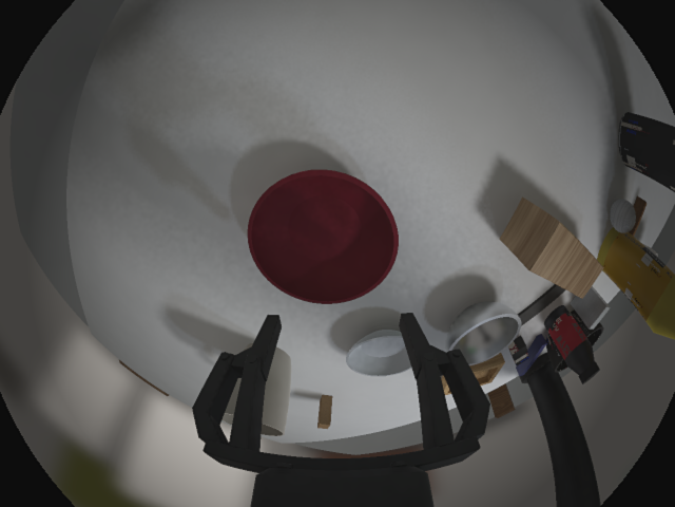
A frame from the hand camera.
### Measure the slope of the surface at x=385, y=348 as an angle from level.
0°

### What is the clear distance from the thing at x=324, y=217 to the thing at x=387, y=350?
56 millimeters

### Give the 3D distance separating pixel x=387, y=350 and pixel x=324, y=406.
167 millimeters

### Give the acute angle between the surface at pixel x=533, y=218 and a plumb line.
0°

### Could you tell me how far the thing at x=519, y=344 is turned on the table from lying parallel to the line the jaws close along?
47°

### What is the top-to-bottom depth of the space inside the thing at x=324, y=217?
24 millimeters

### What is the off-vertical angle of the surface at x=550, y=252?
90°

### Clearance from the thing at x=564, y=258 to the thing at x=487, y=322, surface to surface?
45 millimeters

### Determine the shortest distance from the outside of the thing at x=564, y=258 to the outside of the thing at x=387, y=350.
115 millimeters

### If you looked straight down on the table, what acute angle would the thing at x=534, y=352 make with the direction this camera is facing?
16°

